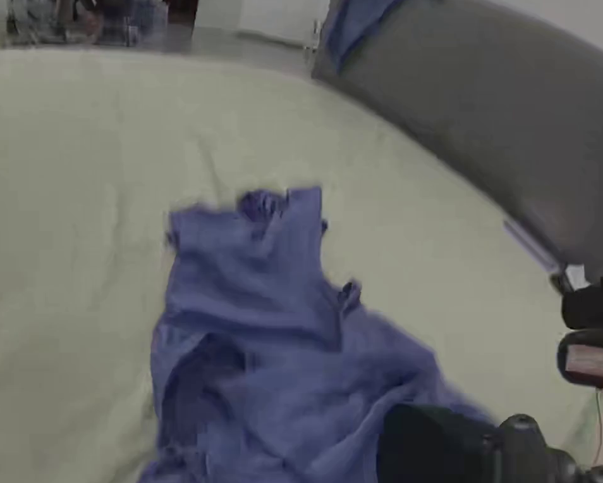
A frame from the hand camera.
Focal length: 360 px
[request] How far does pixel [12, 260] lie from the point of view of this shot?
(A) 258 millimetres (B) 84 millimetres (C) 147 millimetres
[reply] A
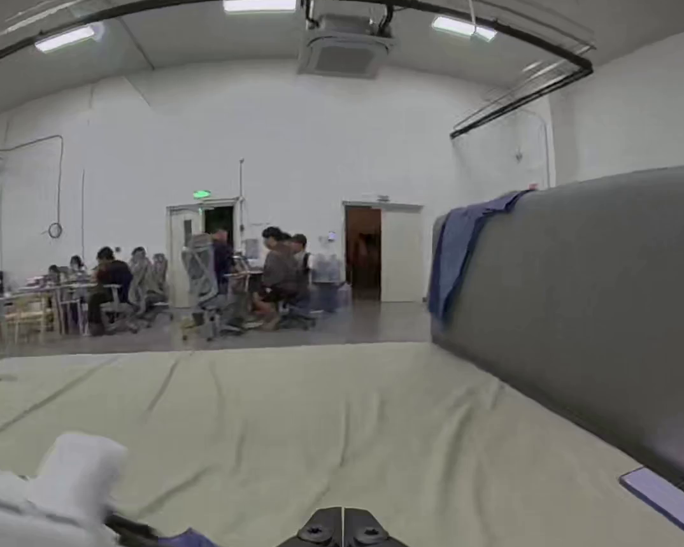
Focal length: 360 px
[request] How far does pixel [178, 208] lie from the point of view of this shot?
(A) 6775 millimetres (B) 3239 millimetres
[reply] A
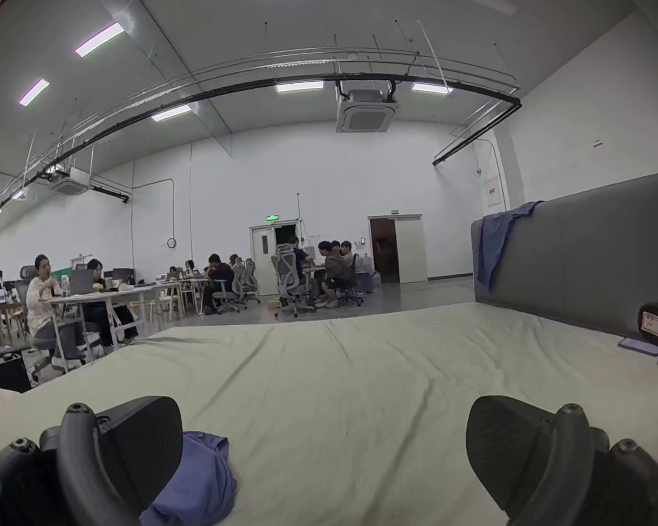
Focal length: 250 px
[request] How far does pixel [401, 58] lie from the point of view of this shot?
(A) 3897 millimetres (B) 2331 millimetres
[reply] A
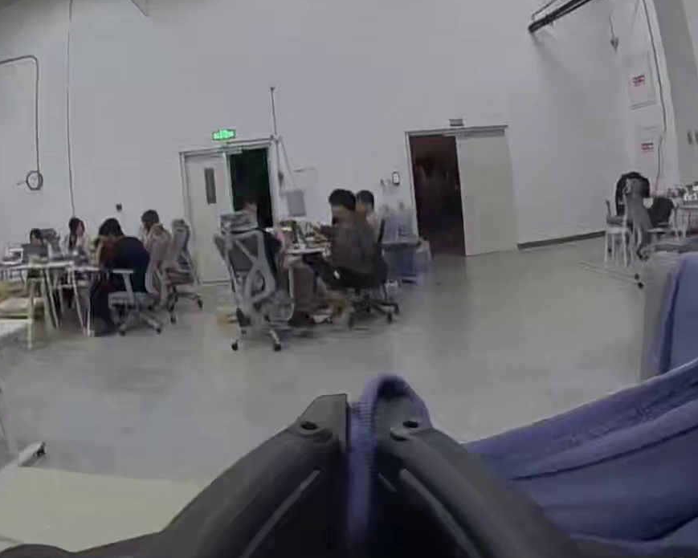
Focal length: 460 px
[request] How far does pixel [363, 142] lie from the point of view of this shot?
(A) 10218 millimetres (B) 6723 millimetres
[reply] B
